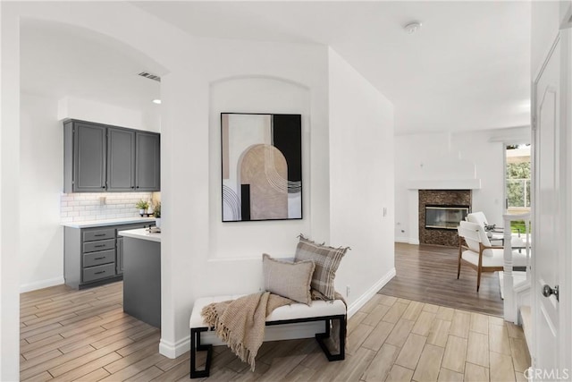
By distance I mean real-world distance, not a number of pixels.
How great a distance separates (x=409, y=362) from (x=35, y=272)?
4764 millimetres

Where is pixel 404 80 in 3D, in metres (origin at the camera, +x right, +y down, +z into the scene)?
(1.47, -1.37, 3.79)

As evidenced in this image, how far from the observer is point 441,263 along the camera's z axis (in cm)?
551

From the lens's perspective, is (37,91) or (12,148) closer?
(12,148)

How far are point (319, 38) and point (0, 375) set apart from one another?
3150 mm

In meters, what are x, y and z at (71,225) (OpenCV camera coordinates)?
(-3.02, 0.49, 4.30)

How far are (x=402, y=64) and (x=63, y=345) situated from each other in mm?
4244

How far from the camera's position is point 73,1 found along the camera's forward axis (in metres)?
1.96

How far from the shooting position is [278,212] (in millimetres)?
2793

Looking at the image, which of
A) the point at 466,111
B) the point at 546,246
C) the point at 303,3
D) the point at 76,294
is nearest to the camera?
the point at 546,246

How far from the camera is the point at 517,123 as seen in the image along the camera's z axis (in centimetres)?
629

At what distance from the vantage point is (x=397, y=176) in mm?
7824

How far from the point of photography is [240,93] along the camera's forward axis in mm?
2760

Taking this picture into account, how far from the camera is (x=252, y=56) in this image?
9.00 feet

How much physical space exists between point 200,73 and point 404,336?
9.68 feet

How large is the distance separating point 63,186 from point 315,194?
12.7ft

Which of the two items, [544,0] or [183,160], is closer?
[544,0]

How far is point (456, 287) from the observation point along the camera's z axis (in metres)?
4.17

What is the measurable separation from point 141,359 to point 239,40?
2.78 meters

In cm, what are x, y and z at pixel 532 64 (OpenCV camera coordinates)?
(166, -85, 207)

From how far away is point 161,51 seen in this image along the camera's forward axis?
2.42 metres

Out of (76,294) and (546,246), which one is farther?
(76,294)

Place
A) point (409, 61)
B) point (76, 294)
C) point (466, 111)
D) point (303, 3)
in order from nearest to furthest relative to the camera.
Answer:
point (303, 3) → point (409, 61) → point (76, 294) → point (466, 111)
